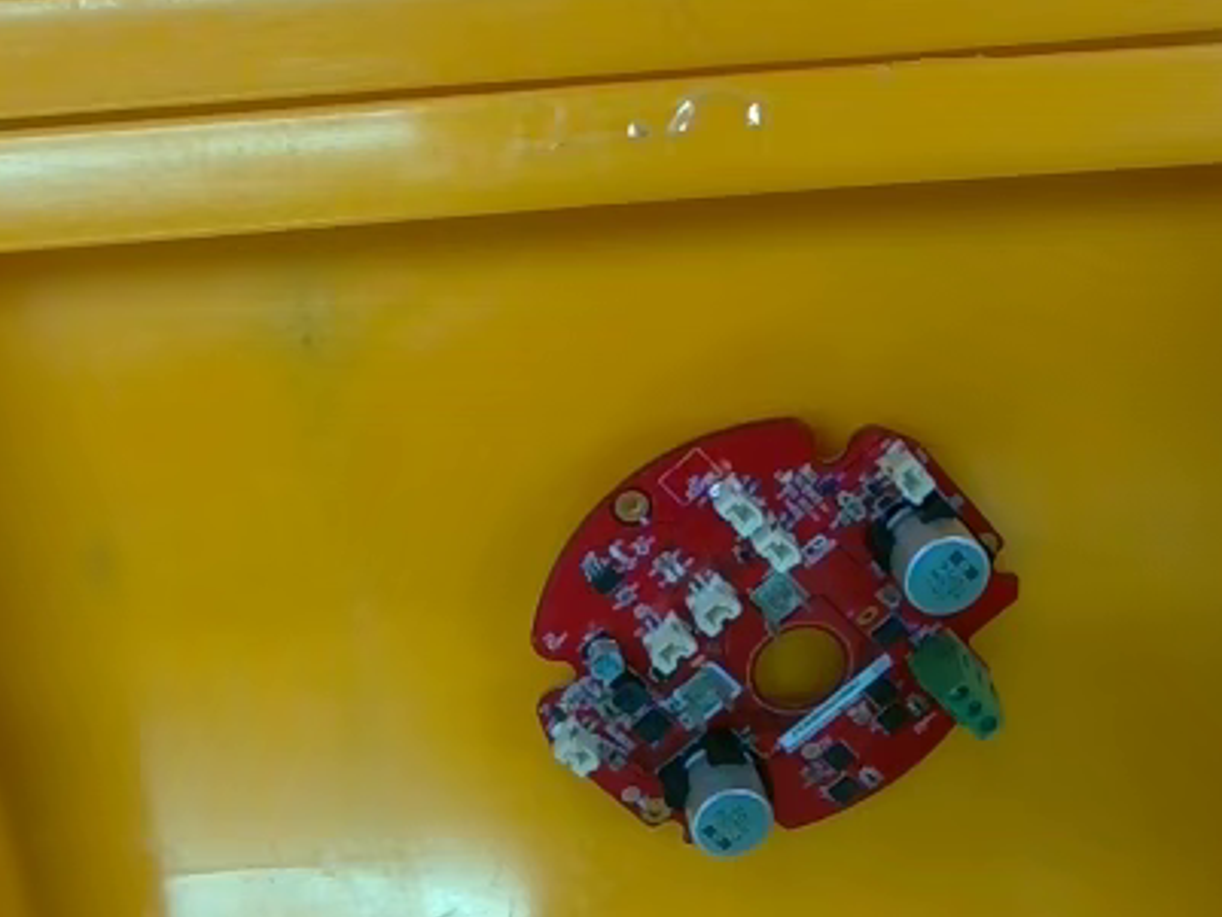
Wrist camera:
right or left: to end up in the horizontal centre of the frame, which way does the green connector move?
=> Left.
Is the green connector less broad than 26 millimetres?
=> Yes.
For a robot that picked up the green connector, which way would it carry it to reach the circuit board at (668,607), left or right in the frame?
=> Left.
